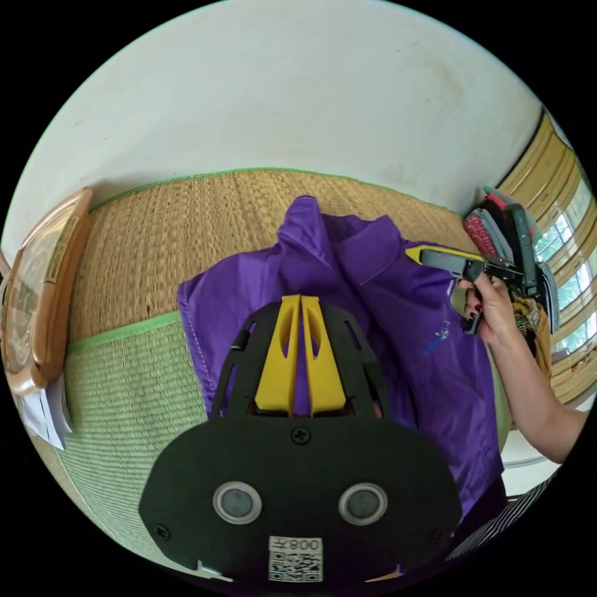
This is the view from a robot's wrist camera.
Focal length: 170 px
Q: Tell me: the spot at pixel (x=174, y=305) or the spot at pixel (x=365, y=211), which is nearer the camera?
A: The spot at pixel (x=174, y=305).
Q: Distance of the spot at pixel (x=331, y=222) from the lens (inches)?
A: 11.1 in.
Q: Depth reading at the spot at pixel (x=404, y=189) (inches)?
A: 19.4 in.
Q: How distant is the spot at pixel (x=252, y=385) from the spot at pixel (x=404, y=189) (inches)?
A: 28.9 in.
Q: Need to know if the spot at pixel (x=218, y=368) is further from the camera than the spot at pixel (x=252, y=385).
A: Yes.
